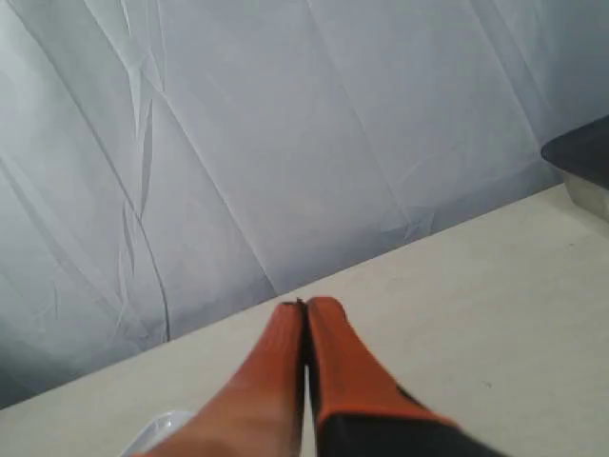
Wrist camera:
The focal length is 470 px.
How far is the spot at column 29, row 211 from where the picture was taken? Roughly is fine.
About 77 centimeters.
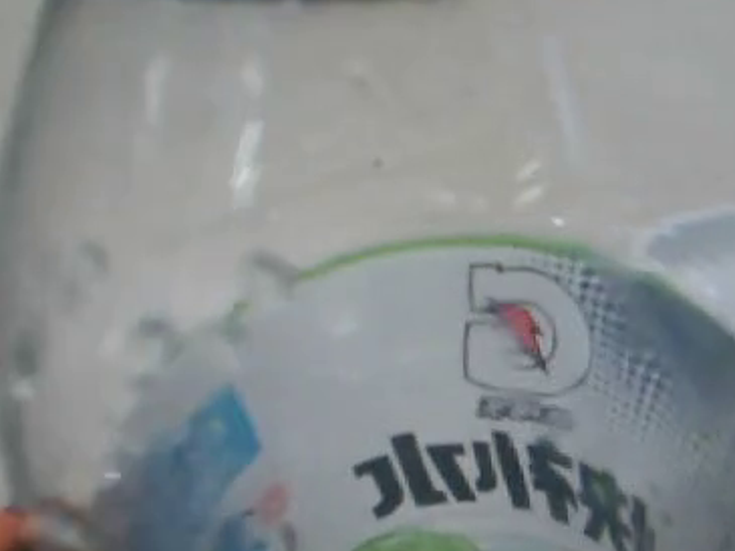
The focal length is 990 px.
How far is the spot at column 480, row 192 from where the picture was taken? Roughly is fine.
About 36 centimeters.
